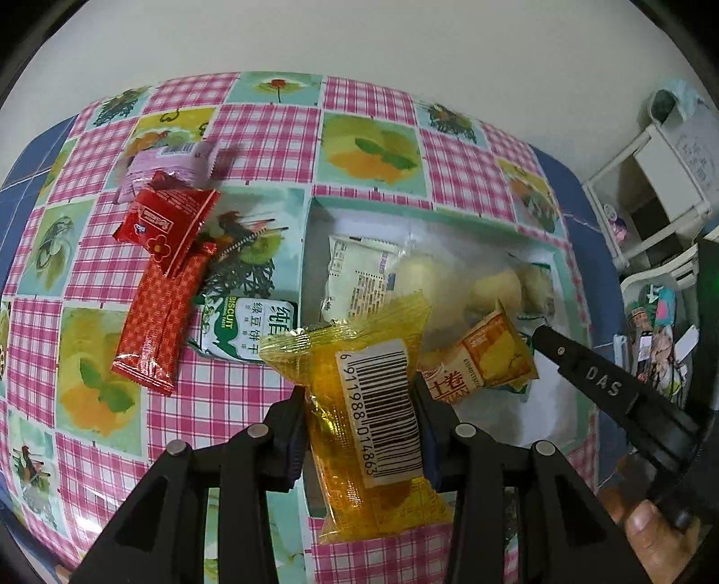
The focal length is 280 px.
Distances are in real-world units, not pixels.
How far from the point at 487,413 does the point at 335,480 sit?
0.557 feet

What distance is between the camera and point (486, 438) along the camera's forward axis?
2.83 inches

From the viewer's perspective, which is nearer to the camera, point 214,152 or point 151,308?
point 151,308

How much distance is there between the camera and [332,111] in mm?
266

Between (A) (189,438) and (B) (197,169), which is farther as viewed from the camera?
(B) (197,169)

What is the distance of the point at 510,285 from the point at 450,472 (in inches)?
7.43

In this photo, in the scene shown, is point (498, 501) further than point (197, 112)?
No

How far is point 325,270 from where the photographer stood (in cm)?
20.1

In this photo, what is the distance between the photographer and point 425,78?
0.947ft

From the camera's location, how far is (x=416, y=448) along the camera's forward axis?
9.1 centimetres

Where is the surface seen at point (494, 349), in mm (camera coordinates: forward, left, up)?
(166, -90, -27)

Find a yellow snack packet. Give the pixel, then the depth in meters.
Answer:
(369, 413), 0.096 meters

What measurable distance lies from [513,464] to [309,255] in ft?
0.598

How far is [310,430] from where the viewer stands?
10.0cm

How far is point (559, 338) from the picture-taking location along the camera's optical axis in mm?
141

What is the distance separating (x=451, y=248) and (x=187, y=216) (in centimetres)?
22.6

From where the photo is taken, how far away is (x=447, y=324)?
19.0cm

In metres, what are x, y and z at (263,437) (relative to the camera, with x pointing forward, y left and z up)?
(0.075, 0.029, -0.039)
